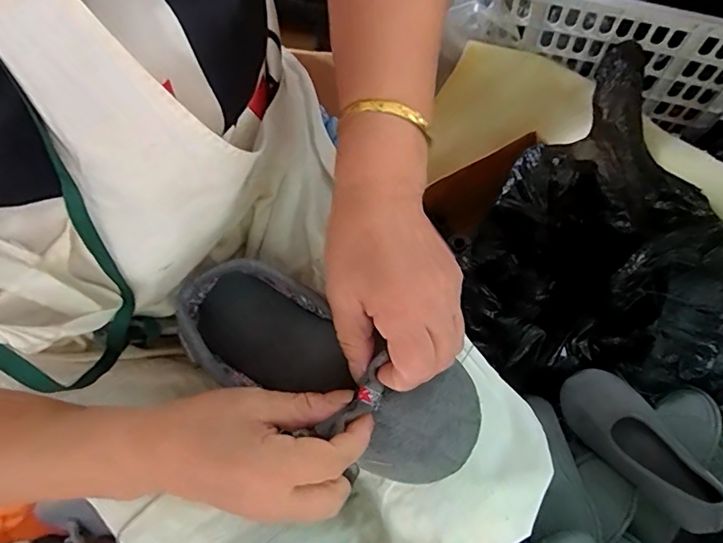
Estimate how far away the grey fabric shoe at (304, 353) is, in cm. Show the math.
Edges: (177, 295), (475, 447)
Real size parallel to the image plane ~ 22.5 cm
Size in the image = sqrt((475 - 177)**2 + (447 - 295)**2) = 335 px
Focal length ~ 470 px
Depth = focal length * real size / size in the image = 470 * 22.5 / 335 = 31.6 cm
